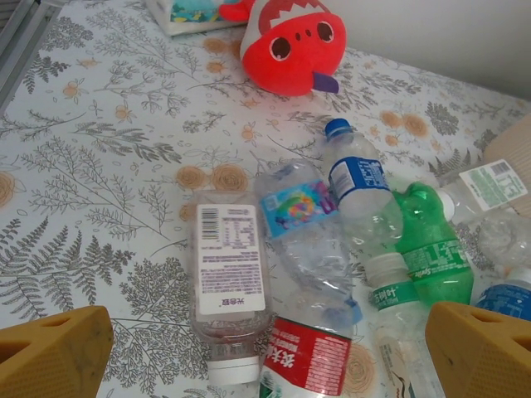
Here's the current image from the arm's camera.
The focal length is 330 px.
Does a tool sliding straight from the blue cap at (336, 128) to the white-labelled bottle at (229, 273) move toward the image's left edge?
yes
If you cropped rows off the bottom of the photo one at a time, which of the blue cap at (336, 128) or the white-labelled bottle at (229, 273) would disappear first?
the white-labelled bottle
